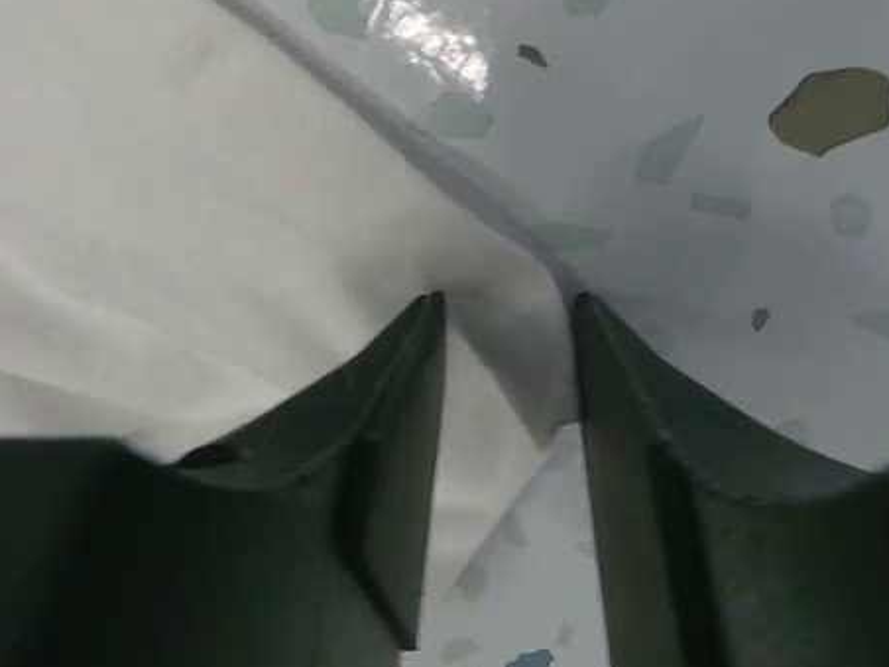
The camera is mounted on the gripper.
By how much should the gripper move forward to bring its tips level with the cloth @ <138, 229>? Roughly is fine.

Around 0.02 m to go.

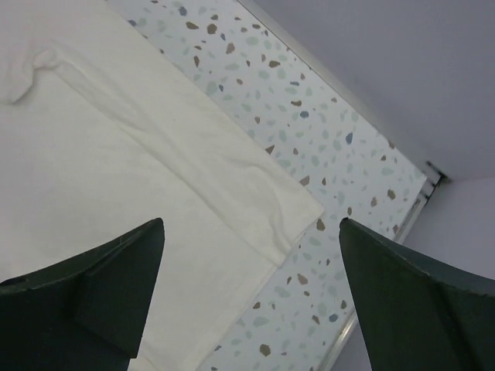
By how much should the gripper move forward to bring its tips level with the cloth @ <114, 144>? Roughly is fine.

Around 0.23 m to go.

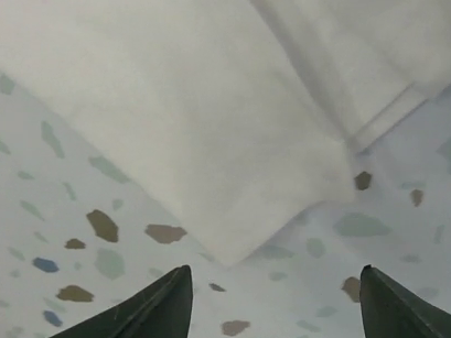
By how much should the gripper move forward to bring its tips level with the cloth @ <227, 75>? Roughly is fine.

Around 0.07 m to go.

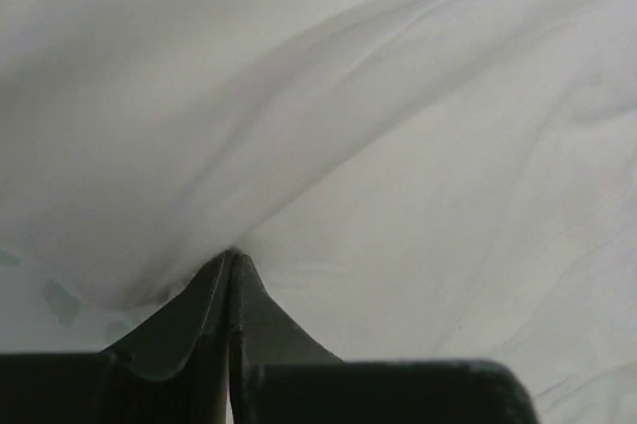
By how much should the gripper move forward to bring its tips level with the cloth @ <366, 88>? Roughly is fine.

Around 0.04 m to go.

